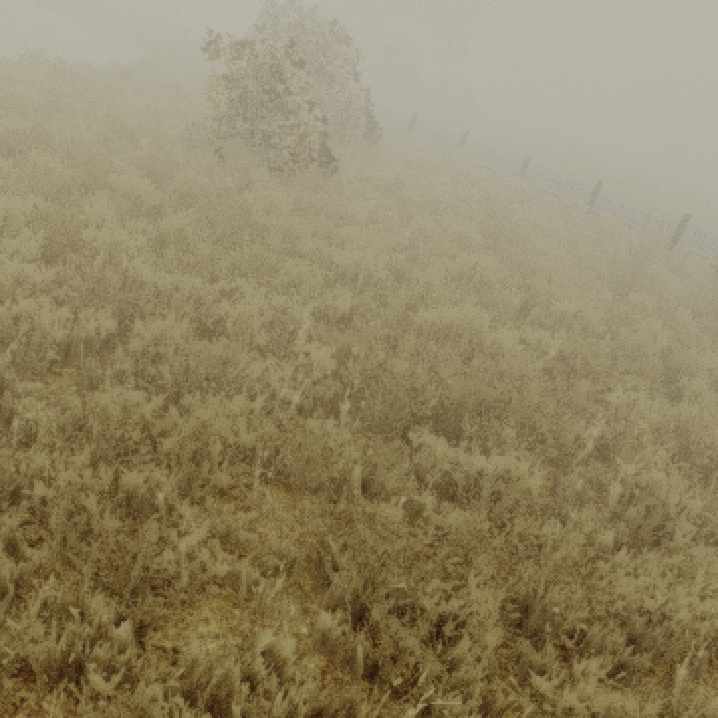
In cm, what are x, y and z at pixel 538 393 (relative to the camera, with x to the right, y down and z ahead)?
(147, 24, 560)

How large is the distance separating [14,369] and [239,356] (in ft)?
5.47

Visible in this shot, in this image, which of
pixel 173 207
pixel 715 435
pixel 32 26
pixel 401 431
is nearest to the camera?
pixel 401 431

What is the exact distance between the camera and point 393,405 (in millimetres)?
5490

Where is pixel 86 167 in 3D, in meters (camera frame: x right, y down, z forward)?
(-3.56, -2.50, 7.68)

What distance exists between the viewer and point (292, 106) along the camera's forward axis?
36.0 feet

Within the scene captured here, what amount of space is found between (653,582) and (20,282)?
210 inches

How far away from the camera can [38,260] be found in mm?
5373

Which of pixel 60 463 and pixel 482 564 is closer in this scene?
pixel 60 463

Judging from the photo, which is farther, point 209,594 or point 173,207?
point 173,207

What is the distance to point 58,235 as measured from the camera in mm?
5829

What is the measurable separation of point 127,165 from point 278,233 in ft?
8.46

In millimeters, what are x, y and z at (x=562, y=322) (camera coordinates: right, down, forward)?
(2616, -551, 8637)

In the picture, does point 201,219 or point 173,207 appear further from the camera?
point 173,207

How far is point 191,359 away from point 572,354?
5448 mm

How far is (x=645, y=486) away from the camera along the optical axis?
17.7 feet

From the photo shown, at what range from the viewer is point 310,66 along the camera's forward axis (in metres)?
15.7

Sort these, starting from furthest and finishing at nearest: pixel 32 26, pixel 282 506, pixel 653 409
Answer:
pixel 32 26
pixel 653 409
pixel 282 506

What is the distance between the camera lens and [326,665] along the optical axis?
3.56 meters

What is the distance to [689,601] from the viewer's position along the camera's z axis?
422 centimetres

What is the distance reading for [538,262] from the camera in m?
10.5

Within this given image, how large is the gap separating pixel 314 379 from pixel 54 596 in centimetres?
251
